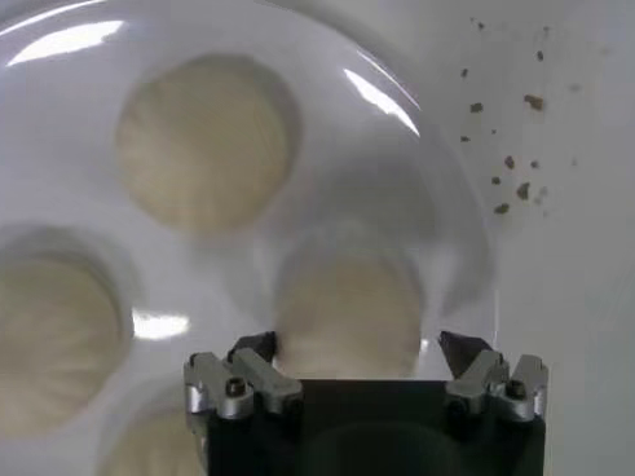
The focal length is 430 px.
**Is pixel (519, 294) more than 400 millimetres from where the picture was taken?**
Nope

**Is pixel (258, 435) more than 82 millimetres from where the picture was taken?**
Yep

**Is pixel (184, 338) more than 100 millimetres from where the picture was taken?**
Yep

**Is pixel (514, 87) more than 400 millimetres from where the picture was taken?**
Nope

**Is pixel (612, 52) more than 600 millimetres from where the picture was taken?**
Nope

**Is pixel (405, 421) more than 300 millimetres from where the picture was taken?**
Nope

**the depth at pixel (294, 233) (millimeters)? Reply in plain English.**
Its depth is about 239 millimetres.

